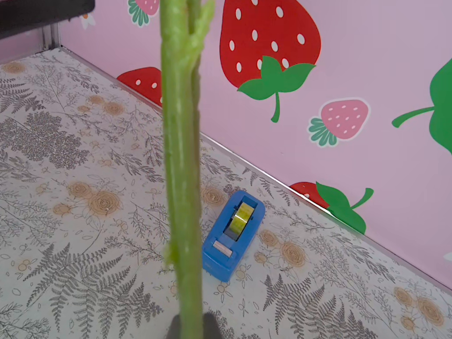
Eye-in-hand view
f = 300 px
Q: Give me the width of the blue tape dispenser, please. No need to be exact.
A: Approx. 0.05 m
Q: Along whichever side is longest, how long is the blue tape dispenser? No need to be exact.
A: Approx. 0.12 m
